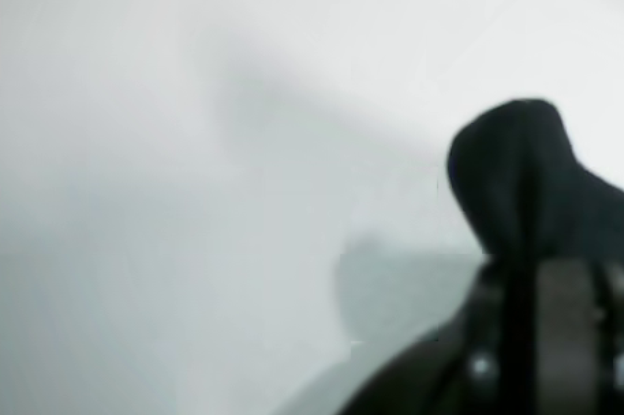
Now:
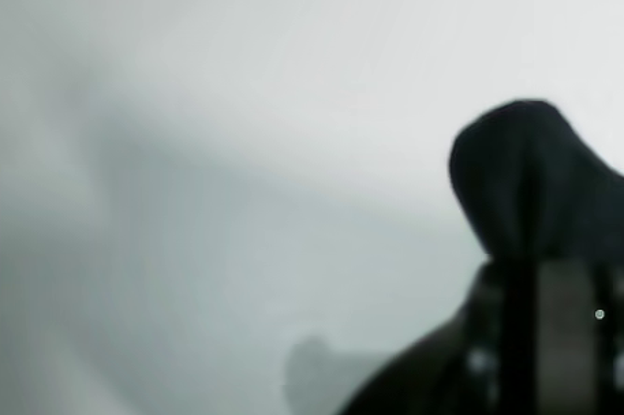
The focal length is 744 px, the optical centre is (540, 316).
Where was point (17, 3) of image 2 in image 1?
out of view
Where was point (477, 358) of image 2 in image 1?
on the gripper
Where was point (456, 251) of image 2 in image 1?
hidden
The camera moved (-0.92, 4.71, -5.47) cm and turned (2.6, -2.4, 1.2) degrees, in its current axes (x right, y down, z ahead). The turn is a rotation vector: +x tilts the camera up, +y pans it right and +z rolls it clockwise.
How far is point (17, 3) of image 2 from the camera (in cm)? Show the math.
In image 1: out of view, so can't triangulate
Depth ≈ 23.2 cm
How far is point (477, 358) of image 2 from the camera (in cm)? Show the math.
In image 1: it moves with the camera, so can't triangulate
Depth ≈ 9.8 cm
